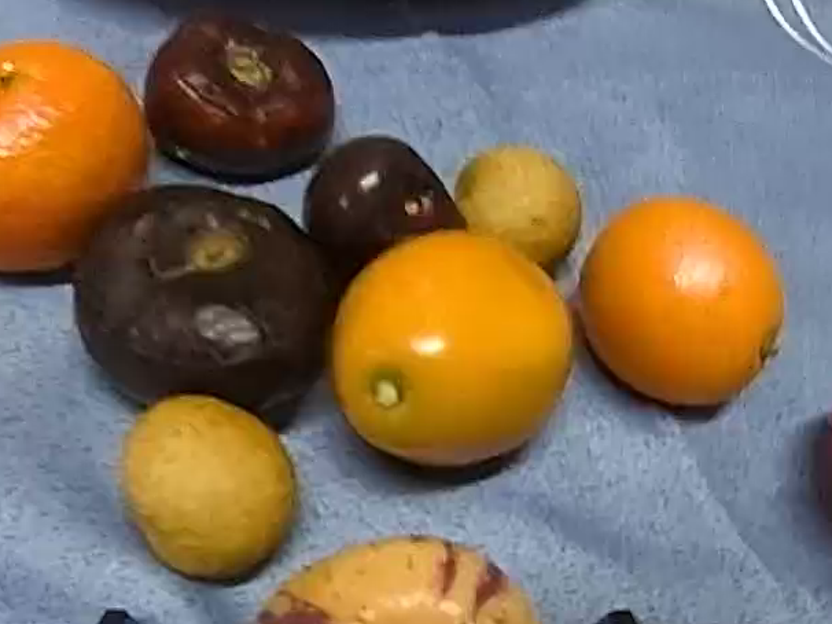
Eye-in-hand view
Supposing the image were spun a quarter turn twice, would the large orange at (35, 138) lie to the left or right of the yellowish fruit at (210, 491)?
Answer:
right
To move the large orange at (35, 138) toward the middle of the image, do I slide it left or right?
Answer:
right
